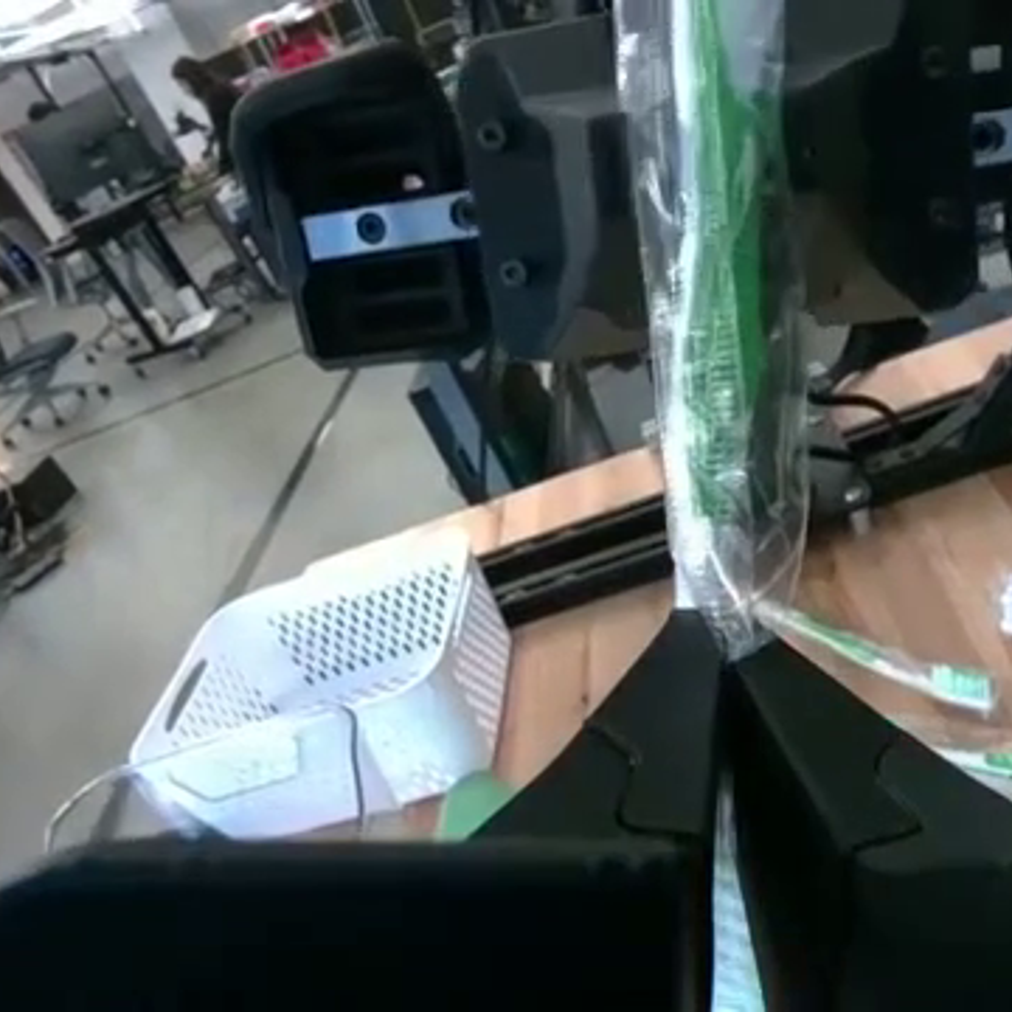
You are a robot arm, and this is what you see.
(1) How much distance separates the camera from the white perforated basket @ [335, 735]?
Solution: roughly 46.3 cm
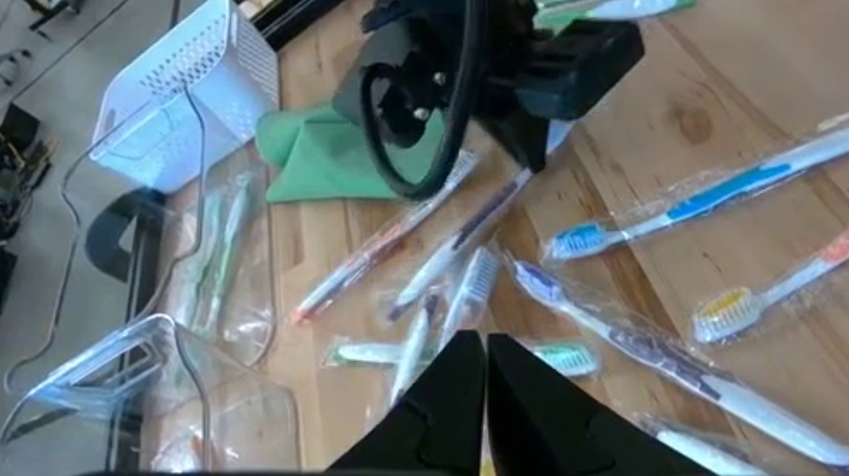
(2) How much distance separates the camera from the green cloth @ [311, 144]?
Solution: roughly 45.5 cm
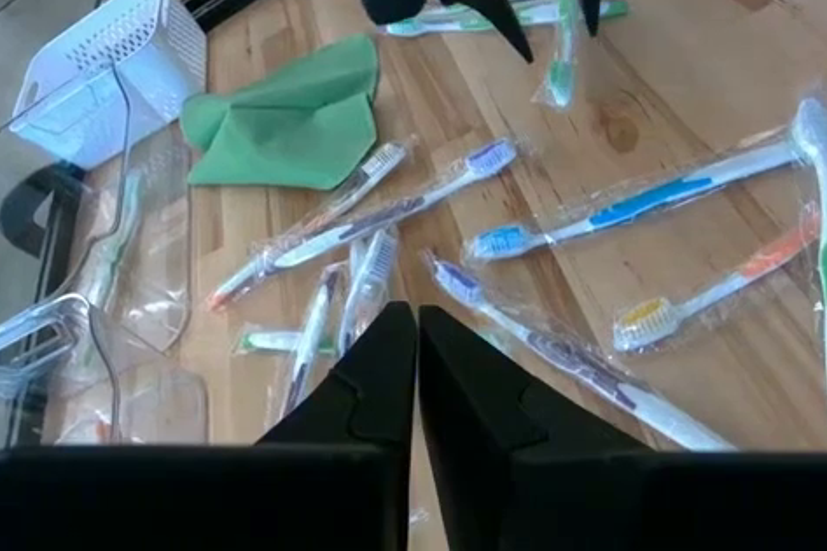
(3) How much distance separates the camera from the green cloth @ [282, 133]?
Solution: roughly 45.0 cm
